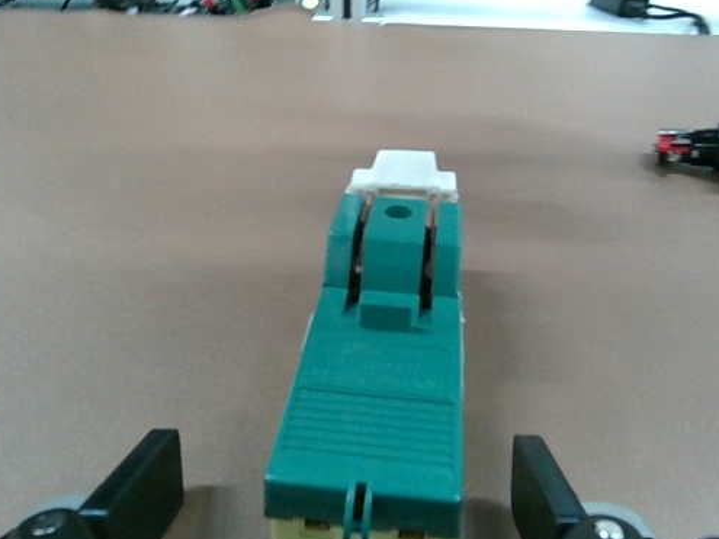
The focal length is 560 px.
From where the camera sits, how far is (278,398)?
0.178m

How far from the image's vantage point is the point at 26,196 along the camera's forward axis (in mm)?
287

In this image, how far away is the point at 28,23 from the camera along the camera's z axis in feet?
2.026

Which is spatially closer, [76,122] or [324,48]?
[76,122]

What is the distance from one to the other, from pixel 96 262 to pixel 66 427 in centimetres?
9.0

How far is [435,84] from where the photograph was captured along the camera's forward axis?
17.82 inches

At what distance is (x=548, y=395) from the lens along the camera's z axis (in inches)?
7.05

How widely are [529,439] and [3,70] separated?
0.515 metres

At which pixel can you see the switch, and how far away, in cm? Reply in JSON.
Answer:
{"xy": [385, 378], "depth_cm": 14.2}

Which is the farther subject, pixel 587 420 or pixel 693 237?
pixel 693 237

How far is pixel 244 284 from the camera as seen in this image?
0.228m

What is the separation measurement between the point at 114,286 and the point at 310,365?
4.60 inches

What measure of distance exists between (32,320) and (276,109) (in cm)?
24.0

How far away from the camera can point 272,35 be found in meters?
0.586

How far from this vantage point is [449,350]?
0.494 ft

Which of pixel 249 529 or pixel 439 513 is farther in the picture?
pixel 249 529

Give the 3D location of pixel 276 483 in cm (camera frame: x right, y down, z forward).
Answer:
(-1.7, 4.5, 12.0)

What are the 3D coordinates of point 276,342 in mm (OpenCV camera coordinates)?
(-29, 25, 200)
